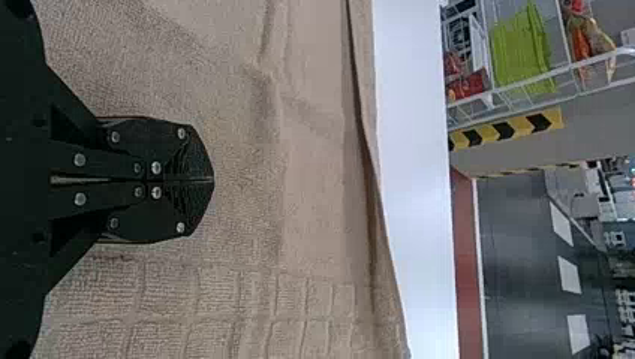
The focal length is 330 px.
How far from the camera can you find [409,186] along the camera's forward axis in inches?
16.20

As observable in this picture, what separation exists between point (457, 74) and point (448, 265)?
4.808ft

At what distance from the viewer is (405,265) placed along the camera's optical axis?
1.213 ft

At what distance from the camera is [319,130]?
316 mm

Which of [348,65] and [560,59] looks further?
[560,59]

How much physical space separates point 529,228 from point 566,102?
3.130 m

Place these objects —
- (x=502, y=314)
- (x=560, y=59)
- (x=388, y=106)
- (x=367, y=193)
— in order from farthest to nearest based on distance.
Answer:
1. (x=502, y=314)
2. (x=560, y=59)
3. (x=388, y=106)
4. (x=367, y=193)

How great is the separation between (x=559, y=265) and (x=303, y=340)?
261.70 inches

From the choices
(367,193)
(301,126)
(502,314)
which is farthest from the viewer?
(502,314)

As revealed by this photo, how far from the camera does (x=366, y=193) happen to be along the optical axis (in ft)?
1.144

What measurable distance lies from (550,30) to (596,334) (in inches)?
328.42

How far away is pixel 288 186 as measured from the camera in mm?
279

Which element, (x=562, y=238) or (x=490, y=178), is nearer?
(x=490, y=178)

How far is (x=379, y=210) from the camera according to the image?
0.346 meters

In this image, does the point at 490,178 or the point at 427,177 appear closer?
the point at 427,177

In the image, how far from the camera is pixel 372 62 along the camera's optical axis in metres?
0.398

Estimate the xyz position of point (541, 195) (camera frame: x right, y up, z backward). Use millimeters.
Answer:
(3623, -283, -5338)

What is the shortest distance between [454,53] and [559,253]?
5.590m

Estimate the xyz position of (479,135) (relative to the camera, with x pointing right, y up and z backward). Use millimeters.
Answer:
(1052, 286, -2162)

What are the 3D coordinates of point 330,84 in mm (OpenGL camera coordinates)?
(8, 97, -338)

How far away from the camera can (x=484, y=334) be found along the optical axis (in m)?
2.652

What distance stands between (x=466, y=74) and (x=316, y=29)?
1546mm

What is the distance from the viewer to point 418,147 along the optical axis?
0.448m
